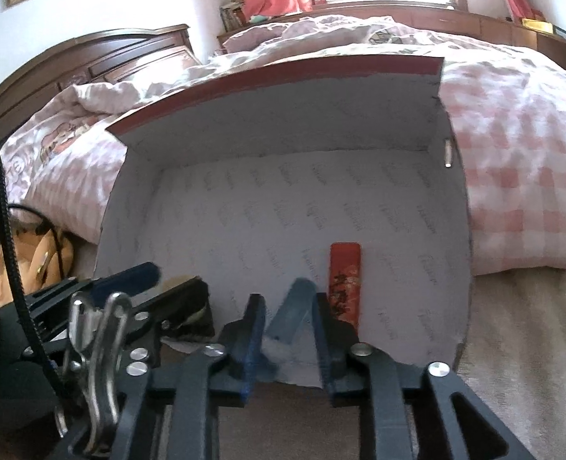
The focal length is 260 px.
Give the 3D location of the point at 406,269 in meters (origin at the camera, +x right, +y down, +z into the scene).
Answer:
(0.079, 0.025, 0.150)

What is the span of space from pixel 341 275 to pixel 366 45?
1.108 feet

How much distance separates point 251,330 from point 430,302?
114 millimetres

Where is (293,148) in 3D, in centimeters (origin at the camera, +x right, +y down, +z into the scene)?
(0.9, -6.7, 20.5)

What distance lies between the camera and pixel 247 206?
0.21 metres

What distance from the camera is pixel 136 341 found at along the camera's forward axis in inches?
3.47

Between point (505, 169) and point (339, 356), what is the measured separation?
0.600 ft

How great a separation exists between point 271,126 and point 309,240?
8.9 centimetres

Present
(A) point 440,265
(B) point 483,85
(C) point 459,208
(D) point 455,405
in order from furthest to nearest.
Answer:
(B) point 483,85, (A) point 440,265, (C) point 459,208, (D) point 455,405

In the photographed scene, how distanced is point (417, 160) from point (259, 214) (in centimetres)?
12.9

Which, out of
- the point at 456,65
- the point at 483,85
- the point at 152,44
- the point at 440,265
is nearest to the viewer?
the point at 440,265

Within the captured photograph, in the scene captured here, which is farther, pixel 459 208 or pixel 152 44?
pixel 152 44

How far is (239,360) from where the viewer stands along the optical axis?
7.4 centimetres

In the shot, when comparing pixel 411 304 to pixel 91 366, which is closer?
pixel 91 366

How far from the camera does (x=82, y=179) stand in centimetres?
29.9

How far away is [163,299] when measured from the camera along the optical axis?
0.12 metres

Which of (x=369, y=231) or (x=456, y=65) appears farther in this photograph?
(x=456, y=65)

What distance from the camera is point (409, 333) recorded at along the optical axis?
13.5 centimetres

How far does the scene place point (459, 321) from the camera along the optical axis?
0.303ft

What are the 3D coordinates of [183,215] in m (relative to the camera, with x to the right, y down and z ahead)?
(-0.094, -0.014, 0.230)

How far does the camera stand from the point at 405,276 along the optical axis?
14.8 centimetres

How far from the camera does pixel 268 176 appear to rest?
21.0cm

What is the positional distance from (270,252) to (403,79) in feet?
0.48
